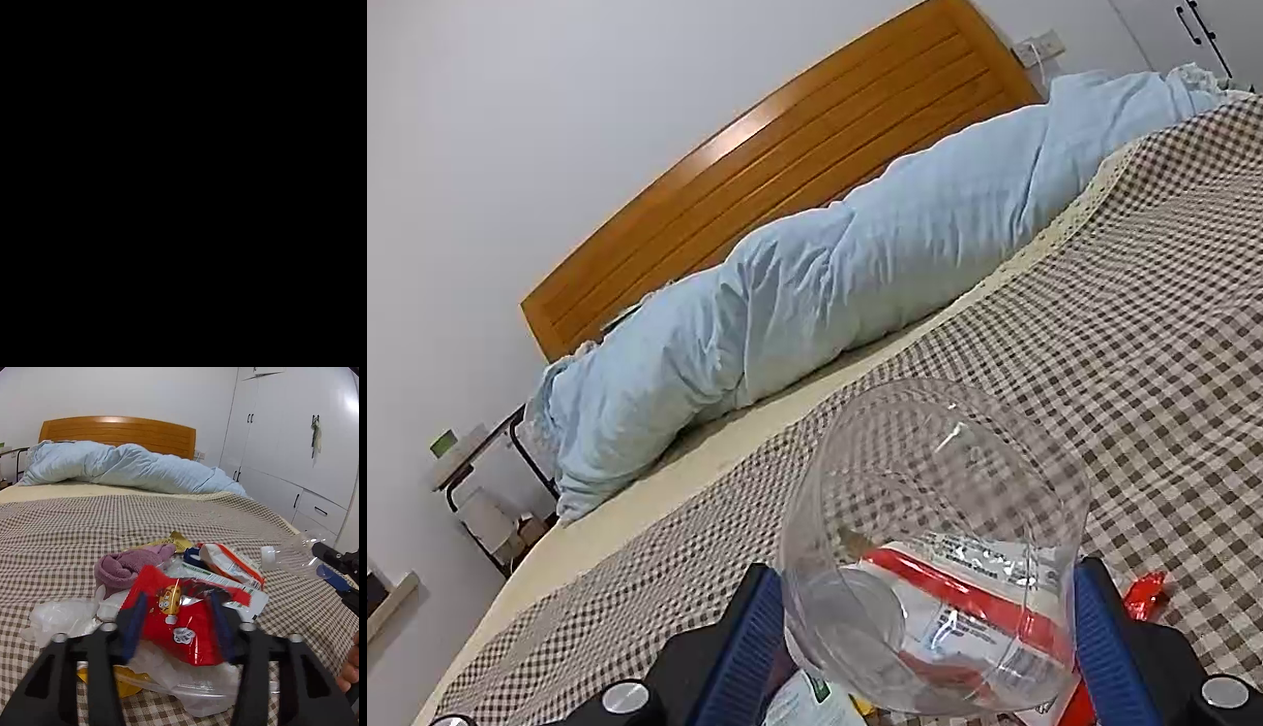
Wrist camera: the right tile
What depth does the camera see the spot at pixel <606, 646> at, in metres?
0.545
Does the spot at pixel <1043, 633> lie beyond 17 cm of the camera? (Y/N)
N
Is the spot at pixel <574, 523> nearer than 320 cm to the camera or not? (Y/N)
Y
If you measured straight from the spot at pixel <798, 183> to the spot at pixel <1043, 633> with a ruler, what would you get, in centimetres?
187.4
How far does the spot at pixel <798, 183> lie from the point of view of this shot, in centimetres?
188.8
